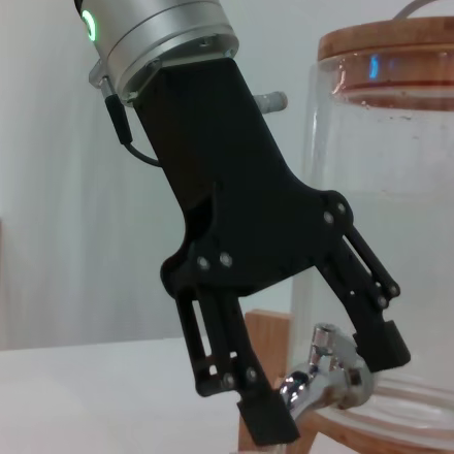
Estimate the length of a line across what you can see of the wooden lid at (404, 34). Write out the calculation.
Physical size ≈ 1.3 cm
Edges: (403, 19), (406, 45)
Size in the image = √((406 - 403)² + (45 - 19)²) = 26 px
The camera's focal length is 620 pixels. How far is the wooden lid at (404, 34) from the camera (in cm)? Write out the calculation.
Distance = focal length × physical size / size in the image = 620 × 1.3 / 26 = 31.0 cm
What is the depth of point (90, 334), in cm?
118.9
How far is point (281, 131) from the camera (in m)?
0.730
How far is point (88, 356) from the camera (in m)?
0.770
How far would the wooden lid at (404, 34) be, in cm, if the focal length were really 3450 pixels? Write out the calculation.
Distance = focal length × physical size / size in the image = 3450 × 1.3 / 26 = 172.5 cm
